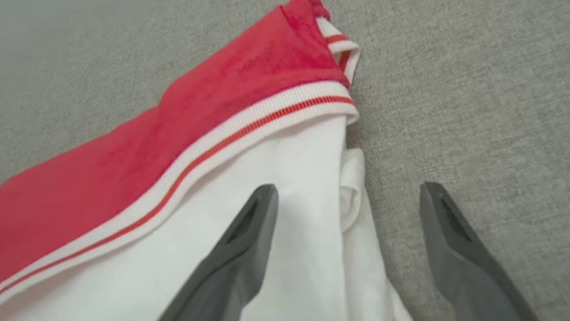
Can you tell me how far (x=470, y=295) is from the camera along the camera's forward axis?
0.216ft

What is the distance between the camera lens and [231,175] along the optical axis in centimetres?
12.4

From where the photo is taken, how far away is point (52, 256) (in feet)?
0.462

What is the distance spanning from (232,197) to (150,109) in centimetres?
8.3

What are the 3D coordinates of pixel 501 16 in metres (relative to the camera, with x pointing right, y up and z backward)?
(0.081, 0.054, -0.122)

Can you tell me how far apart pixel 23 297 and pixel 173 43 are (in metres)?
0.146

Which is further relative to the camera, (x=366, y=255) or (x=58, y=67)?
(x=58, y=67)

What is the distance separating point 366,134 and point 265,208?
5.0 cm

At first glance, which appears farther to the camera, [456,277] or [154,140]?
[154,140]

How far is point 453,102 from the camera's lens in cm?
11.4

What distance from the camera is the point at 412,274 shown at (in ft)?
0.320

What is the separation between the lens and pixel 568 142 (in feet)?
0.302

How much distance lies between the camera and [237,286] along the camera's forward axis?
0.256 feet

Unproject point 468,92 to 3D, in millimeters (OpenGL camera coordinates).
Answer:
(63, 23, -113)

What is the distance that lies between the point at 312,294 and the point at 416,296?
0.030 metres

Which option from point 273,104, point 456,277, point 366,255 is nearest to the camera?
point 456,277

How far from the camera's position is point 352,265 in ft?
0.312

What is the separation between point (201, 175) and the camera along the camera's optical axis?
0.125m

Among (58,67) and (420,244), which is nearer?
(420,244)

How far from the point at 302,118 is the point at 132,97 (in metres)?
0.130

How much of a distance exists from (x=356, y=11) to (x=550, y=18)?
0.260 ft

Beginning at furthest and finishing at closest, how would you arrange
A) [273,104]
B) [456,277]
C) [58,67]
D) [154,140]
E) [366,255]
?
1. [58,67]
2. [154,140]
3. [273,104]
4. [366,255]
5. [456,277]

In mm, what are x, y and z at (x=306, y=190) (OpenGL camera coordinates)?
(7, -9, -106)
